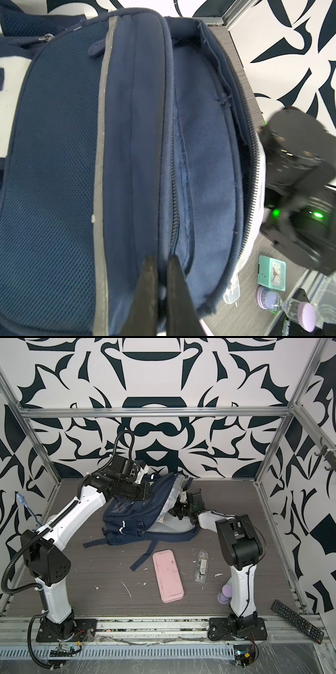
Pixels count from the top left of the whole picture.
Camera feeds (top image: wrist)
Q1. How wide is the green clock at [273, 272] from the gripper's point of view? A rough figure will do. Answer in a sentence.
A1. To grasp the green clock at [273, 272], the gripper must open about 7 centimetres.

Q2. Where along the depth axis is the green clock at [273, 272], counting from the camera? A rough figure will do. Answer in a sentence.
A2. Seen from the camera, the green clock at [273, 272] lies at a depth of 43 centimetres.

